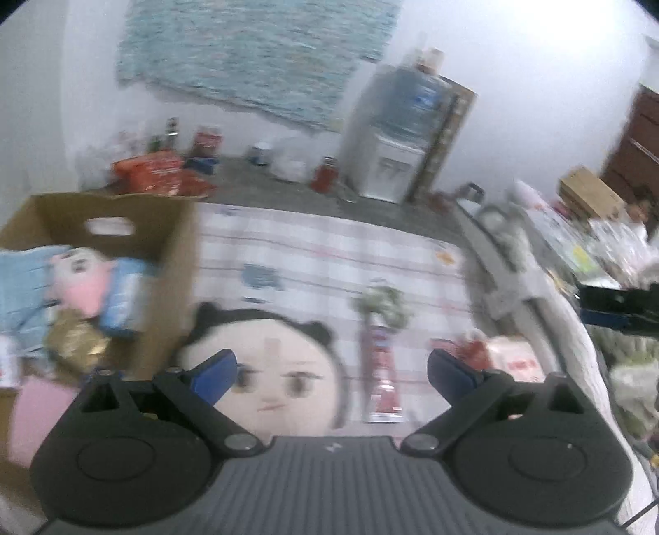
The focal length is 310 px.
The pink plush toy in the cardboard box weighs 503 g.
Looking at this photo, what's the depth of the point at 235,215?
It's 0.54 m away.
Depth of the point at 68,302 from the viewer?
It's 0.27 m away.
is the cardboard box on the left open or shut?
Open
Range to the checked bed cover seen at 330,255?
Estimated at 0.52 m.
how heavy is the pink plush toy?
The pink plush toy weighs 503 g.
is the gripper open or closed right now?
Open
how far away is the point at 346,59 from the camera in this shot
Roughly 1.29 m from the viewpoint.
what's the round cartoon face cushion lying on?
It's lying on the checked sheet.
